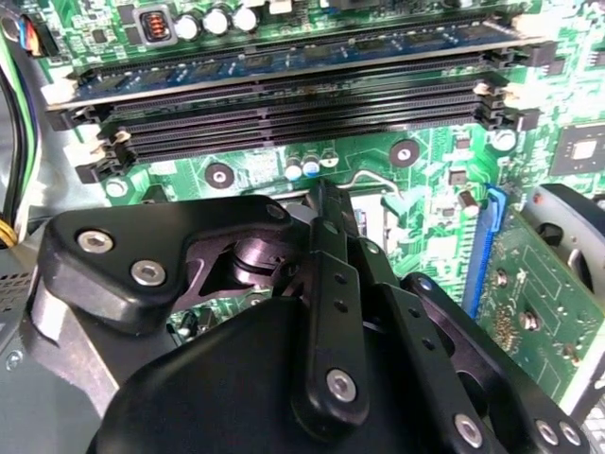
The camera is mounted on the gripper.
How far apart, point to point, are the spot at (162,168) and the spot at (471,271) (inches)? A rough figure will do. Just about 6 inches.
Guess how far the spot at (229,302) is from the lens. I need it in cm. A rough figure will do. The camera is 20 centimetres from the spot at (229,302).
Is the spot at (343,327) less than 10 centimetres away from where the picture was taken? Yes.
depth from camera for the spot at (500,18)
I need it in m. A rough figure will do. 0.11 metres, roughly.
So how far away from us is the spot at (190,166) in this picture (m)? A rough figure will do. 0.15 metres from the camera.
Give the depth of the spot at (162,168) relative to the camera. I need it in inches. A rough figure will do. Approximately 6 inches.
